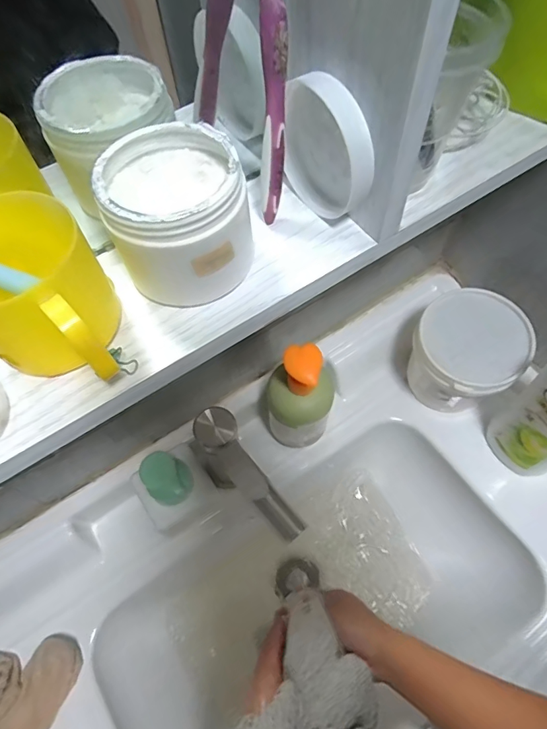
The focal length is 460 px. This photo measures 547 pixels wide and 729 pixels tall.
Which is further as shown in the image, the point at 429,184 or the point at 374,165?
the point at 429,184

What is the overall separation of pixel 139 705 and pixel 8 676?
0.454 ft

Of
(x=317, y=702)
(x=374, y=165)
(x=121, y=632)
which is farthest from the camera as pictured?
(x=121, y=632)

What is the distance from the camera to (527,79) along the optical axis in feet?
1.06

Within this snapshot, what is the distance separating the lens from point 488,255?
57.9 cm

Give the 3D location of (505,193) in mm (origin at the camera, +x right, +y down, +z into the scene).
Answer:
(259, -191, 512)

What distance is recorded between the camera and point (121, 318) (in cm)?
26.9

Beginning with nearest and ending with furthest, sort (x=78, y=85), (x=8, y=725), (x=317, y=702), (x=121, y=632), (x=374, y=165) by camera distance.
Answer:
(x=374, y=165)
(x=78, y=85)
(x=317, y=702)
(x=8, y=725)
(x=121, y=632)

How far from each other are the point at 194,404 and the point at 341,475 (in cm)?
25.9

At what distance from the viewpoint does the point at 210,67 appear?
0.937ft

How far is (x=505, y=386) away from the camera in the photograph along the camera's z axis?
50.4 cm

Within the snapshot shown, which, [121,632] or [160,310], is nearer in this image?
[160,310]

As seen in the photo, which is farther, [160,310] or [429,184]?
[429,184]

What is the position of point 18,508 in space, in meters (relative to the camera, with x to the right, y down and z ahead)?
(-0.269, 0.152, 0.483)

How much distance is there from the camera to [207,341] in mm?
265

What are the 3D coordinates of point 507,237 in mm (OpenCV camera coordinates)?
(277, -150, 542)

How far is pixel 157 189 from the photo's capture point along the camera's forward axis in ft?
0.85

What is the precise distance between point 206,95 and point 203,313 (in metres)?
0.15

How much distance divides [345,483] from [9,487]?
0.43m

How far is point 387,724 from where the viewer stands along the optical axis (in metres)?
0.50

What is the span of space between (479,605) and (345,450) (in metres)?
0.26

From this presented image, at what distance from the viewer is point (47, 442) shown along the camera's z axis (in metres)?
0.24

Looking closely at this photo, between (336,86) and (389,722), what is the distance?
0.60 metres
